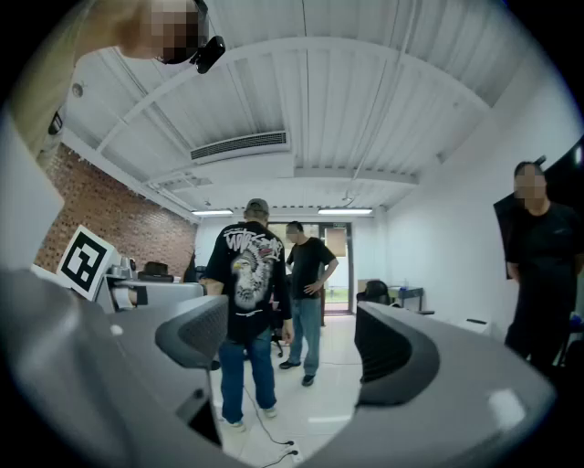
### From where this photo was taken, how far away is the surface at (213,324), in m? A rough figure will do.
Roughly 0.07 m from the viewpoint.

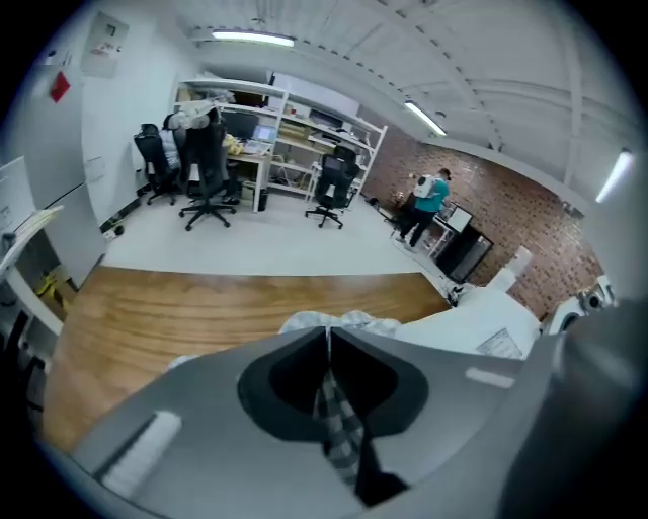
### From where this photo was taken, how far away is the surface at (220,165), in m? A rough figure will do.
Roughly 0.96 m from the viewpoint.

